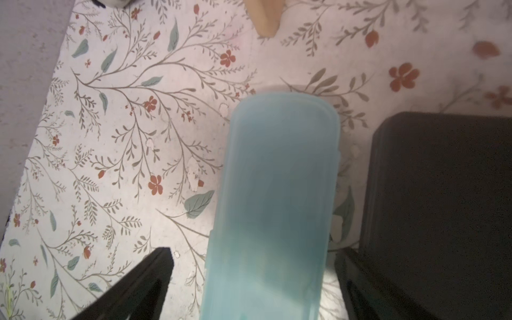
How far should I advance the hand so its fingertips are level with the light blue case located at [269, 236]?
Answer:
Around 26 millimetres
